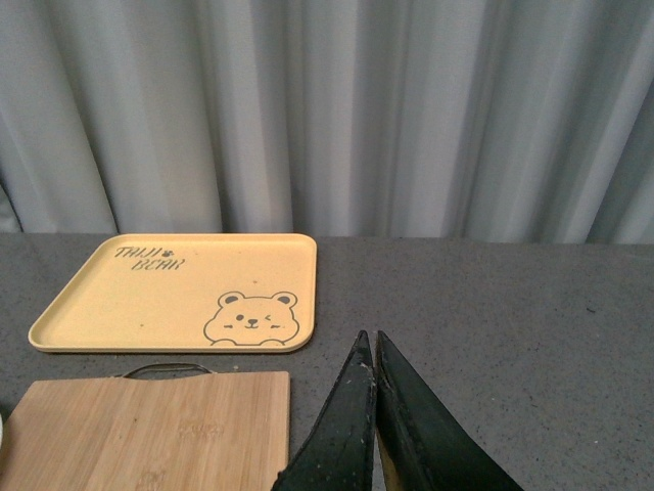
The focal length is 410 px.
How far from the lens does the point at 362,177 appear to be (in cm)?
60.1

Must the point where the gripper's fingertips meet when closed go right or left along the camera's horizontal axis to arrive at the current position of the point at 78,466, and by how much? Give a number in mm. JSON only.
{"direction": "left", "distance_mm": 199}

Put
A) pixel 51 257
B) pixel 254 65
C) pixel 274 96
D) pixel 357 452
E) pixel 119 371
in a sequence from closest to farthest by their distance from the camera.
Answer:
pixel 357 452 < pixel 119 371 < pixel 254 65 < pixel 274 96 < pixel 51 257

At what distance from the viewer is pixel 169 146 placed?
53.9 cm

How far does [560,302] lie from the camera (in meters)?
0.50

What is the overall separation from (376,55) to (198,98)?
0.776 ft

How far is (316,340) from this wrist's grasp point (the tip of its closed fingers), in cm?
35.3

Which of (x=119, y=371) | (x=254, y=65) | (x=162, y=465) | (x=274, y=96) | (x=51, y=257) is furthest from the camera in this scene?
(x=51, y=257)

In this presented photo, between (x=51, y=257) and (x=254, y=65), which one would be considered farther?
(x=51, y=257)

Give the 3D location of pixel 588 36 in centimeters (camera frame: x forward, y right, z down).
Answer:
(48.8, 31.5, -25.9)

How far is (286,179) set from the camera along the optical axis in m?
0.60

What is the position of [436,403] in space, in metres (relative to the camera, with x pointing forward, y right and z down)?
(0.074, 0.020, 0.028)

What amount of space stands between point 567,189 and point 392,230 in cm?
27.2

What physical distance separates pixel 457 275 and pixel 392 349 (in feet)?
1.59

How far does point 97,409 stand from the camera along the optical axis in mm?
351

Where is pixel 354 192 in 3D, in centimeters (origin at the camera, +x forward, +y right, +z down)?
(60.4, 3.9, -8.5)

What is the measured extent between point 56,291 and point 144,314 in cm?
14.1

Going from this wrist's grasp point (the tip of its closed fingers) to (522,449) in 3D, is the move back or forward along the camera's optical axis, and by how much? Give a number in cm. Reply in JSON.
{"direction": "forward", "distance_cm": 23.5}

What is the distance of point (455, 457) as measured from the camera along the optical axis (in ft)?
0.20

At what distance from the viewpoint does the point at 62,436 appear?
0.33 metres

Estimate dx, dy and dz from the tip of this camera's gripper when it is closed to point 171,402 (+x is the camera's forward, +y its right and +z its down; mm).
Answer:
(254, -145, 111)

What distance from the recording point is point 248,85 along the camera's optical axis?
1.683 ft

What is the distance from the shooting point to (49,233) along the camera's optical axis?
63.8 cm

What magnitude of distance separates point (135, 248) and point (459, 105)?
19.65 inches

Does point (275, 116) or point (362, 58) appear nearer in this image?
point (362, 58)

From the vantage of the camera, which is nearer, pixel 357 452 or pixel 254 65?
pixel 357 452

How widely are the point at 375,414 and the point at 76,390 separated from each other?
15.13 inches
